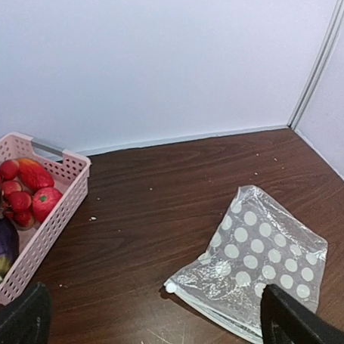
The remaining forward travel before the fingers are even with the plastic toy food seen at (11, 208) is 25.0 centimeters.
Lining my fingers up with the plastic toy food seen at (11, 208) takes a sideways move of 23.8 centimeters to the left.
